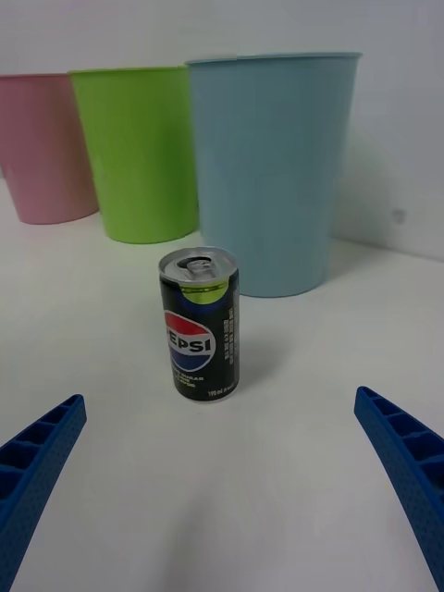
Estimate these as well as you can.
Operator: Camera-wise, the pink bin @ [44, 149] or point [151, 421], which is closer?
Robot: point [151, 421]
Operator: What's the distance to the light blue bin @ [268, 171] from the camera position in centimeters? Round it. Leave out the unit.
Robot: 32
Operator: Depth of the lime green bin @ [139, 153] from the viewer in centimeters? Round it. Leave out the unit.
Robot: 47
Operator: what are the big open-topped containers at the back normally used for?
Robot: they're normally used for holding trash or other items.
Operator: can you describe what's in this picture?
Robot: a small black pepsi can stands on a white surface in front of pink, green and light blue bins, with blue gripper fingers at both sides.
